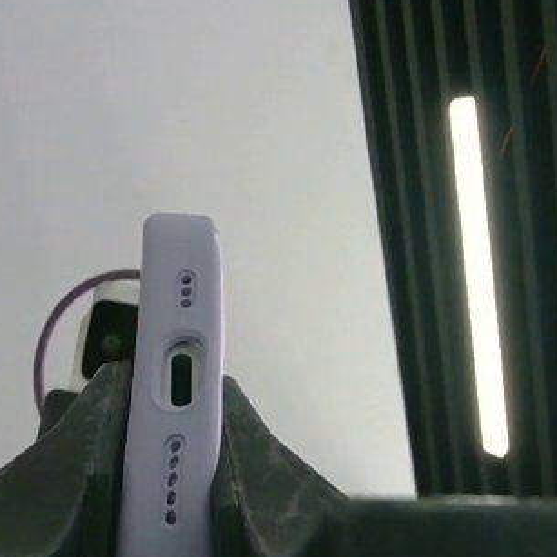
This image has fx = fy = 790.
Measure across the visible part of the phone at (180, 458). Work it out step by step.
Real size ≈ 1.1 cm
Edge pixels: (124, 457), (217, 460)
Size in the image = √((217 − 124)² + (460 − 457)²) = 93 px
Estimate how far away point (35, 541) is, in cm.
6.8
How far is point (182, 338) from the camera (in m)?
0.11
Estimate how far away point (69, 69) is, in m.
0.83
